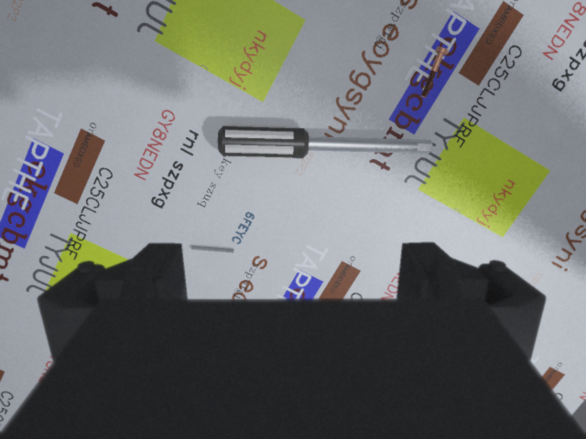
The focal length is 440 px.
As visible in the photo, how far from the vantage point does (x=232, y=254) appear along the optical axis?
1.035 feet

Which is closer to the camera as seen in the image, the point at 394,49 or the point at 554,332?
the point at 394,49

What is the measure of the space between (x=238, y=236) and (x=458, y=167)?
16.2cm

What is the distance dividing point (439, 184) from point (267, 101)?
133 mm

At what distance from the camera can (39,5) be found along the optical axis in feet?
0.863

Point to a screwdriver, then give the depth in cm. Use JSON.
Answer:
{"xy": [299, 143], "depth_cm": 27.4}

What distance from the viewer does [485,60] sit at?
0.285 meters

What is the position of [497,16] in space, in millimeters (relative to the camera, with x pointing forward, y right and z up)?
(278, 131, 129)

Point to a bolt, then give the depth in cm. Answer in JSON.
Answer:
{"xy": [434, 69], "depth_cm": 28.0}

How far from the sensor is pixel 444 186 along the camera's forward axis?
12.14 inches

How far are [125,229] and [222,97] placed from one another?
0.376 ft

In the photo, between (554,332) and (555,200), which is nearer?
(555,200)

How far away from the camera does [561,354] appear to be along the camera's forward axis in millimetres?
354

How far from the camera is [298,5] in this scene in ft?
0.886

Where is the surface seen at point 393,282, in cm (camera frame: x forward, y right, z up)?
(32.8, 7.6, -4.7)

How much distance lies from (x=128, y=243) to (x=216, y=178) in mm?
79

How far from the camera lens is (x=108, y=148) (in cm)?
28.9

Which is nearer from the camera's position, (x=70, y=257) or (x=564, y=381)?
(x=70, y=257)

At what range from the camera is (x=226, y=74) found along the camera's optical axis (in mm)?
280
